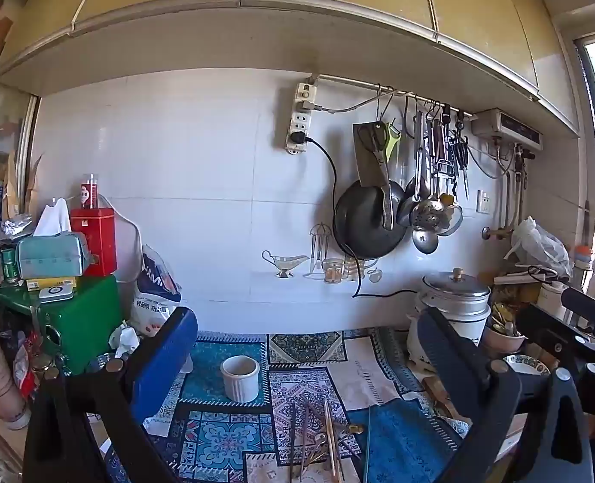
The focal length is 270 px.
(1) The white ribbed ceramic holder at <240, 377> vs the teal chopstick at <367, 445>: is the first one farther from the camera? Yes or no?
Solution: yes
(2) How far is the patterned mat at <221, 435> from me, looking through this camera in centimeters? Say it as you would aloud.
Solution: forty-three centimetres
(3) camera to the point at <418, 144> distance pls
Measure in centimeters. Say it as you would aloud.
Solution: sixty-five centimetres
